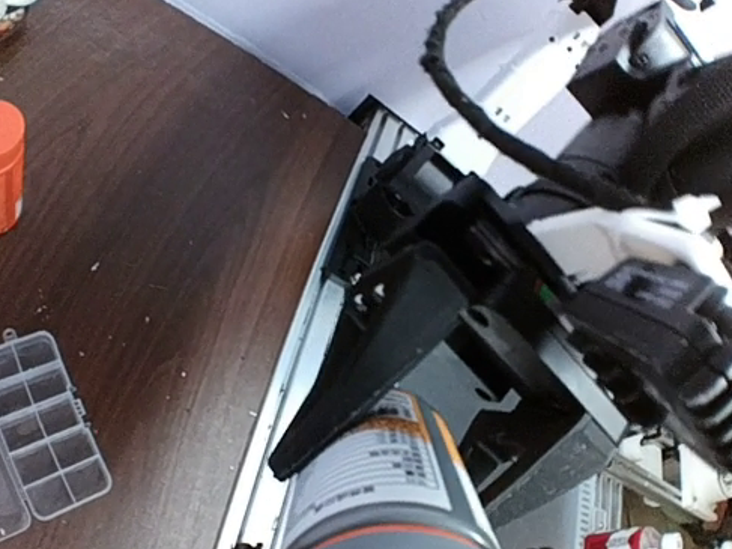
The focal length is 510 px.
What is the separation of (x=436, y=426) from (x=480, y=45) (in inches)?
22.76

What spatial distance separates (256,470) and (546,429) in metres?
0.303

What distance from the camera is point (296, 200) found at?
546mm

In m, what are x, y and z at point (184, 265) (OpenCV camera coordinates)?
(-0.164, -0.010, 0.437)

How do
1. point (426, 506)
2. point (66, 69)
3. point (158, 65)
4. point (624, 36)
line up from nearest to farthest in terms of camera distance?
point (426, 506) → point (624, 36) → point (66, 69) → point (158, 65)

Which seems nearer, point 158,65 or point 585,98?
point 585,98

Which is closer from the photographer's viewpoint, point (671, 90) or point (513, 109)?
point (671, 90)

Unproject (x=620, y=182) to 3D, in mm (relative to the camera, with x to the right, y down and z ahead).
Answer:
(92, -35, 168)

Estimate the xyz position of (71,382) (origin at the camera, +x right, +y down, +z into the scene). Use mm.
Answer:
(-225, 78, 335)

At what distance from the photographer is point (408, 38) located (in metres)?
0.614

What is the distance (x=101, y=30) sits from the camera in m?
0.489

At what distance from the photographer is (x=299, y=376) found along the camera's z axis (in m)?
0.455

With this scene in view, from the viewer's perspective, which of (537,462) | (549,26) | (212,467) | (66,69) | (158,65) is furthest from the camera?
(158,65)

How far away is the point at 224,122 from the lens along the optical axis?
536mm

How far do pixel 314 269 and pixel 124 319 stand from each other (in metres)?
0.205

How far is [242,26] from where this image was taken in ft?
2.122

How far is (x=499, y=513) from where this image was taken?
146 mm

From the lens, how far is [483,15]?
1.840 ft

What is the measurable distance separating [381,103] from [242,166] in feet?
0.890

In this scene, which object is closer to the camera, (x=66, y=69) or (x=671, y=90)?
(x=671, y=90)

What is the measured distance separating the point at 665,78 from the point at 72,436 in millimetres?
416

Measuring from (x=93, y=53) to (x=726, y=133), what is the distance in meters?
0.572

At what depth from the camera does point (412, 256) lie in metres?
0.139
